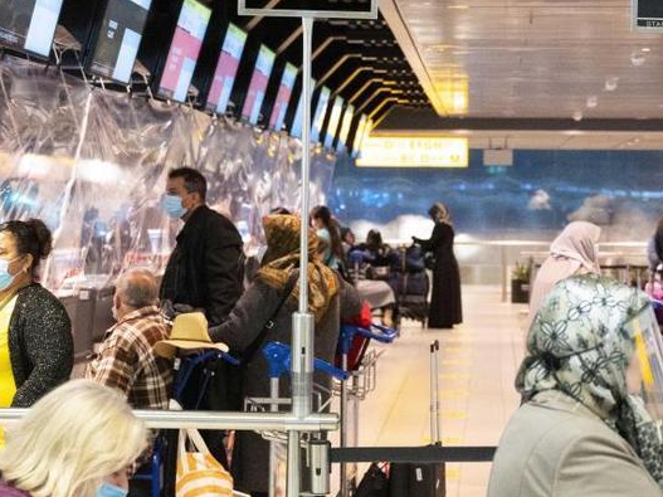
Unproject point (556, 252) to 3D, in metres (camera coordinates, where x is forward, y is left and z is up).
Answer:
(7.15, -1.11, -0.02)

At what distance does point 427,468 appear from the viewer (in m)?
6.12

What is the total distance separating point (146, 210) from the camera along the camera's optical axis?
1089 cm

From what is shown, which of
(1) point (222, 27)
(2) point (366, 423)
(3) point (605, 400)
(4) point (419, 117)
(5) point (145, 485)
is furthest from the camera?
(4) point (419, 117)

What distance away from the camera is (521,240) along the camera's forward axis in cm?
3392

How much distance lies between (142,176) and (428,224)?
22905 mm

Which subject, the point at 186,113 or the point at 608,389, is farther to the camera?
the point at 186,113

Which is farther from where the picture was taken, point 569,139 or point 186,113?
point 569,139

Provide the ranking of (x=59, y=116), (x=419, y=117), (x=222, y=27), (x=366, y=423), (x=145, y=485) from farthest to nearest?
(x=419, y=117) → (x=222, y=27) → (x=366, y=423) → (x=59, y=116) → (x=145, y=485)

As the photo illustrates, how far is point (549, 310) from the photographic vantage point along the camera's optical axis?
8.02ft

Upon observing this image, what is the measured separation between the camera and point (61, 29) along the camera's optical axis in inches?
321

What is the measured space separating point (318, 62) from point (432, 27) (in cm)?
631

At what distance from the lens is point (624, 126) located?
92.3ft

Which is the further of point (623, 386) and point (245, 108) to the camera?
point (245, 108)

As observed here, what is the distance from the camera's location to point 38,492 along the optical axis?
244cm

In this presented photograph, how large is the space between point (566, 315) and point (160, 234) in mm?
9158

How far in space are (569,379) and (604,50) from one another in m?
14.2

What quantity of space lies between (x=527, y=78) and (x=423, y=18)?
6.21 m

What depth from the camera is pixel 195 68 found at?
12195mm

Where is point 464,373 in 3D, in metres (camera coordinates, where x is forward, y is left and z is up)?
(14.18, -1.31, -1.22)

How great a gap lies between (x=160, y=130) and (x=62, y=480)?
907cm

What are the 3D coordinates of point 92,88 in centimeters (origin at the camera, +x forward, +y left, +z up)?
(933, 153, 103)

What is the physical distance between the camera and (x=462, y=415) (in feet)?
36.8
